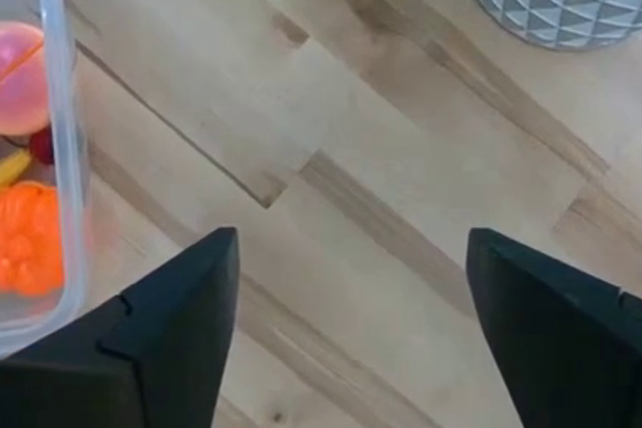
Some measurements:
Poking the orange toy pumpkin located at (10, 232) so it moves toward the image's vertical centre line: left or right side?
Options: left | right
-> left
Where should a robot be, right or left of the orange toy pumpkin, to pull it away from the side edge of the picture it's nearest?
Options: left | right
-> right
